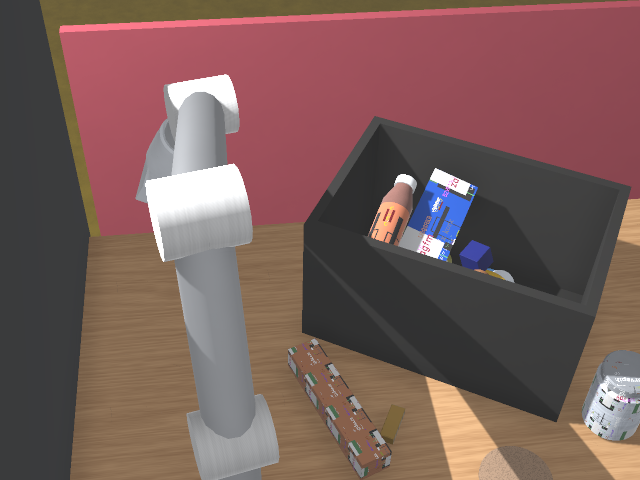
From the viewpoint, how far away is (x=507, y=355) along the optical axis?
3.822 feet

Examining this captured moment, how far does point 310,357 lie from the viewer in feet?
4.047

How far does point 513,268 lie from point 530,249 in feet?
0.173

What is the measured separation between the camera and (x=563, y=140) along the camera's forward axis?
1.713 m

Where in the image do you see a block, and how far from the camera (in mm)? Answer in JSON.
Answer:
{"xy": [476, 256], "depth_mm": 1204}

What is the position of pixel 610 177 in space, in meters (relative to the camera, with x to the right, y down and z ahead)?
(0.587, -0.126, 1.799)

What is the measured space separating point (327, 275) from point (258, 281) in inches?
8.19

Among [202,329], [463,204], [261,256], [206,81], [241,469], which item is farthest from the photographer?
[261,256]

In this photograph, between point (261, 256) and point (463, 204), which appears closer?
point (463, 204)

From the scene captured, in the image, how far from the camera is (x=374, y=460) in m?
1.123

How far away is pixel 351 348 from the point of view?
129.0 cm

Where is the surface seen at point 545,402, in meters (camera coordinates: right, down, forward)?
(0.303, 0.218, 1.195)

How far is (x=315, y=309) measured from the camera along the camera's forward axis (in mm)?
1265

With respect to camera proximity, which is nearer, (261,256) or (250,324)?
(250,324)

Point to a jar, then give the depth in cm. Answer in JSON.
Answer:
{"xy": [614, 397], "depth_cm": 113.3}

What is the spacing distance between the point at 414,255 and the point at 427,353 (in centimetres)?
17.4

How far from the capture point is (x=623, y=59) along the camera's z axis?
1.596 m

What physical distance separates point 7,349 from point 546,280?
841 millimetres

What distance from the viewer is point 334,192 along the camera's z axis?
47.49 inches
